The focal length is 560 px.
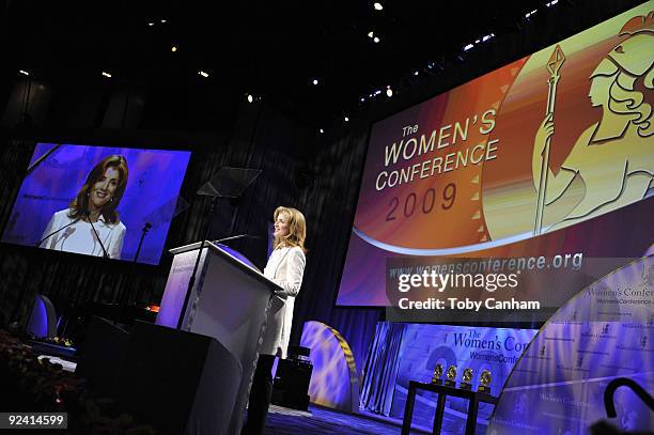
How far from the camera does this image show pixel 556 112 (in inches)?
197

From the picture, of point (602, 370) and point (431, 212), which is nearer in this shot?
point (602, 370)

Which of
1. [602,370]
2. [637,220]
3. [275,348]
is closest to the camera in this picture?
[602,370]

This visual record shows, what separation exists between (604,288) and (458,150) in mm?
4460

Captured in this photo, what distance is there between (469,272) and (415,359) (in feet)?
5.38

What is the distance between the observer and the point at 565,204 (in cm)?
461

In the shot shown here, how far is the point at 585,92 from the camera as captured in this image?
477 cm

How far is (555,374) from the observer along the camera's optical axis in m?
1.69

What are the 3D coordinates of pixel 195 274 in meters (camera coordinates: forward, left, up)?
(2.34, 0.55, -0.24)

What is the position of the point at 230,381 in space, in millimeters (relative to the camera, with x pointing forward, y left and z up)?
(1854, 320, -541)

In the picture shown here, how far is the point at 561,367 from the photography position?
1679 millimetres

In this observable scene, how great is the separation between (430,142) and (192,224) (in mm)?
4483

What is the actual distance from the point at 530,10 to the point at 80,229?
24.9 ft

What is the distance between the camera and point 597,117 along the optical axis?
459cm

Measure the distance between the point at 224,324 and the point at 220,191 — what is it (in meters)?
0.83

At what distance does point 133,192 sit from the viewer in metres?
9.38

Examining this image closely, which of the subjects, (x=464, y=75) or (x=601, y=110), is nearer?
(x=601, y=110)

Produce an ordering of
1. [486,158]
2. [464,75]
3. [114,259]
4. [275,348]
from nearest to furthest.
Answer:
[275,348], [486,158], [464,75], [114,259]

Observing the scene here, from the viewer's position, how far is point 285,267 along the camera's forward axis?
9.10 ft

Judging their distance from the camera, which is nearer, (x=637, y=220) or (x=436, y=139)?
(x=637, y=220)

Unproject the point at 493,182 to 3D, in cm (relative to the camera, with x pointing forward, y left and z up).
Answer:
(539, -160, 34)

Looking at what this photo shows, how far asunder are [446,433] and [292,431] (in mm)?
2959

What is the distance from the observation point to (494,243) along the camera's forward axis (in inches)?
203
